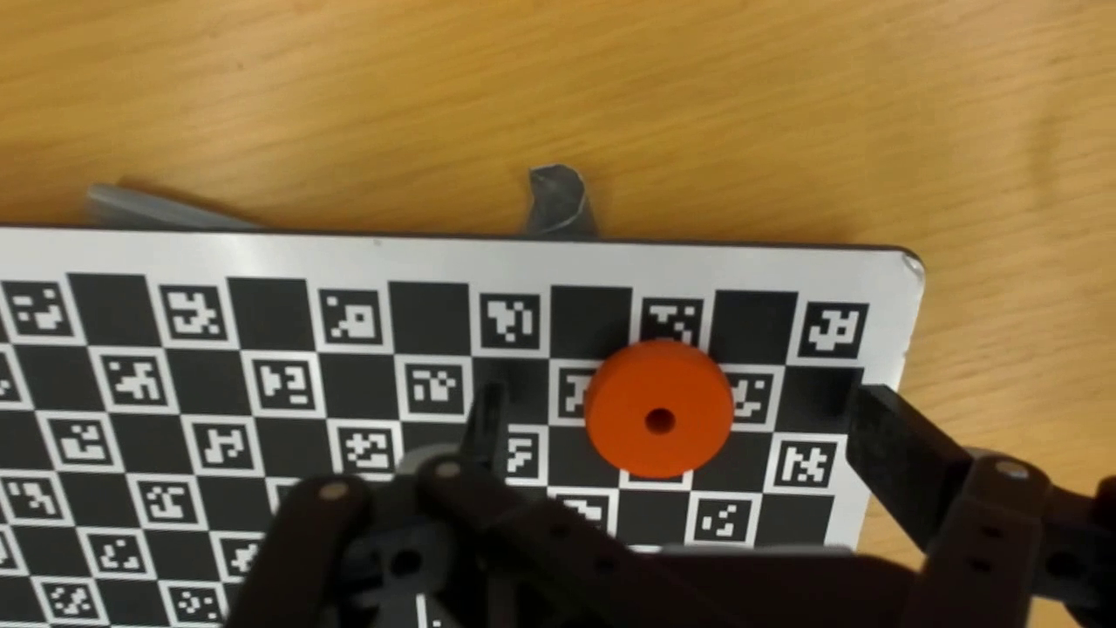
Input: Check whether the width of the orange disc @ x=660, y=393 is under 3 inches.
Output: Yes.
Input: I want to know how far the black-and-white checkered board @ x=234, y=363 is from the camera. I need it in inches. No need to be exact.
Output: Around 7 inches.
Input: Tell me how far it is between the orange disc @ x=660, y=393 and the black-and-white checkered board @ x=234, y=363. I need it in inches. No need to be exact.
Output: Around 4 inches.
